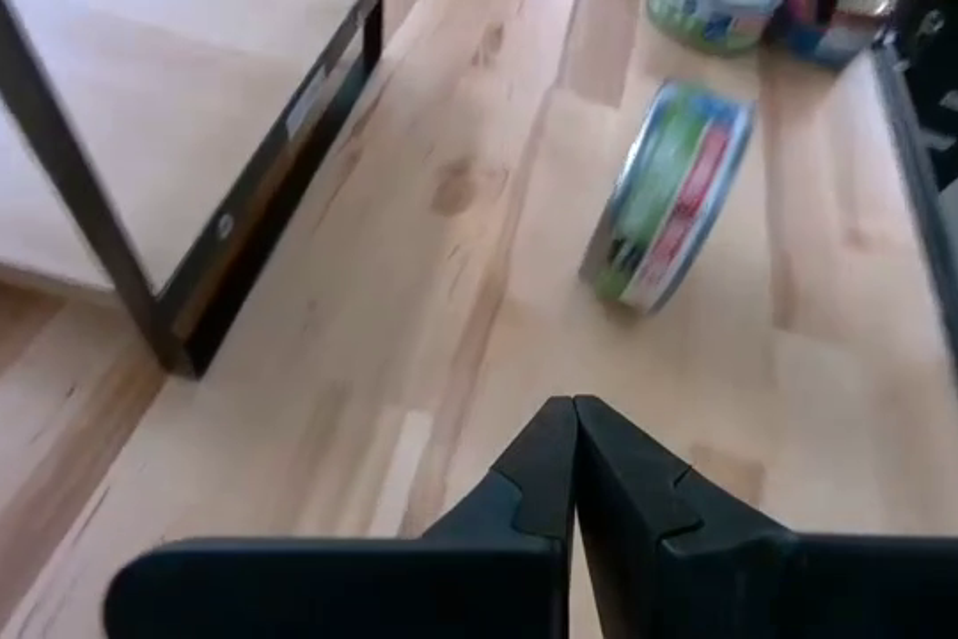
### To pick up the green-labelled tin at [666, 203], how wide is it across?
~35 mm

### Length of the green-labelled tin at [666, 203]?
~80 mm

